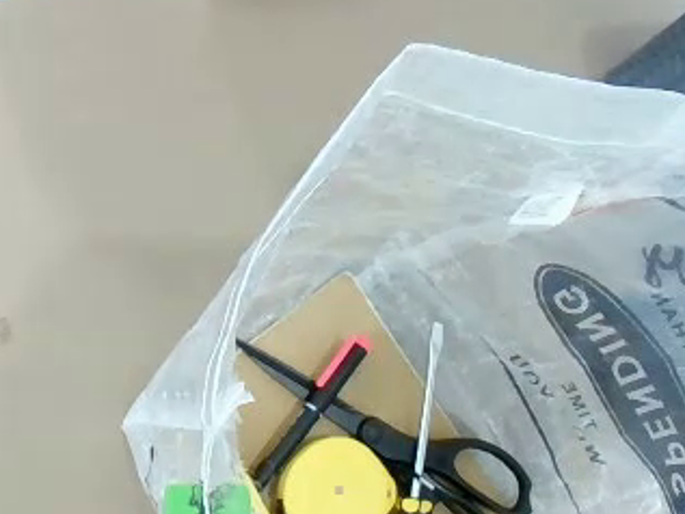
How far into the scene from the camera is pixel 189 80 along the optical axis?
17.67 inches

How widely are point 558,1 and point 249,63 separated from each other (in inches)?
10.19

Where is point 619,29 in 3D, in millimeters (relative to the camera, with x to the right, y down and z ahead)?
(224, -184, 587)

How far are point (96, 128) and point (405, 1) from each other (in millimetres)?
229

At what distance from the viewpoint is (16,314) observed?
1.265 feet

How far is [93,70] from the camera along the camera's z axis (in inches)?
16.96

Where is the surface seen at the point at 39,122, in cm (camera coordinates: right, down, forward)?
(-16.8, -7.9, 41.3)

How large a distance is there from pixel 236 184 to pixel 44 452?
0.185 metres

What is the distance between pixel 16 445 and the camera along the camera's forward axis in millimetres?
370

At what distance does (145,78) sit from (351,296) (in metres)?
0.175

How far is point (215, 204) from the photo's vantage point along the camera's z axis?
1.436 feet

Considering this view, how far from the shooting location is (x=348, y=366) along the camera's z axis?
412 mm

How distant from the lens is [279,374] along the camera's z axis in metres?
0.402

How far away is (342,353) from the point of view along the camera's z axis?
0.419 m

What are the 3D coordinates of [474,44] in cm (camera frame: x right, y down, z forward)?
(9.4, -14.9, 52.9)

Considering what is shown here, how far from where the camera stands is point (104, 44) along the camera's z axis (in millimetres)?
436
